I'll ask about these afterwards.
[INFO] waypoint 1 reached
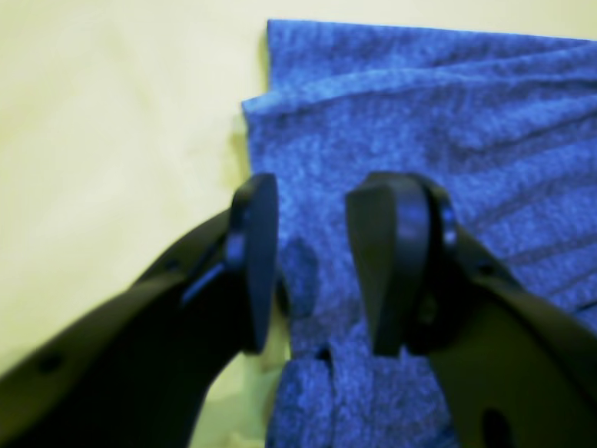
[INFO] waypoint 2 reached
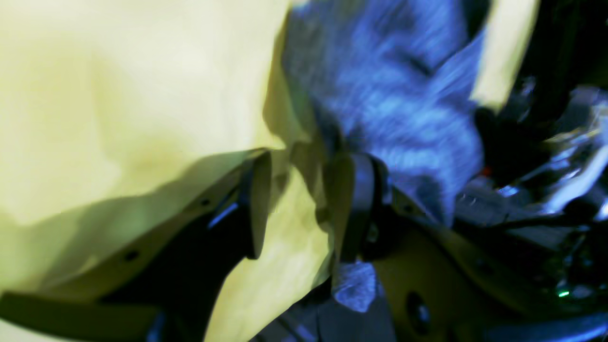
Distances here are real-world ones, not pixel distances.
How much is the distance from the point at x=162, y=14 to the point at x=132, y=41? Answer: 0.014 m
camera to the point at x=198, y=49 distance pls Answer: 0.097 m
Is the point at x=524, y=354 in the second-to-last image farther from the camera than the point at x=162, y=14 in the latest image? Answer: nope
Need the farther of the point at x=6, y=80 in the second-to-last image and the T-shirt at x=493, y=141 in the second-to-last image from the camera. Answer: the T-shirt at x=493, y=141 in the second-to-last image
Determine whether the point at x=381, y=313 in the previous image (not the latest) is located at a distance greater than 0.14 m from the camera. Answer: nope
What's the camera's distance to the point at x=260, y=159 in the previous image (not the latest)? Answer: 0.171 m
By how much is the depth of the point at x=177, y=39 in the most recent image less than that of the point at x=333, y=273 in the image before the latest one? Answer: 0.083 m
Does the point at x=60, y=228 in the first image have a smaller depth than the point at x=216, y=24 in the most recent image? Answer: nope
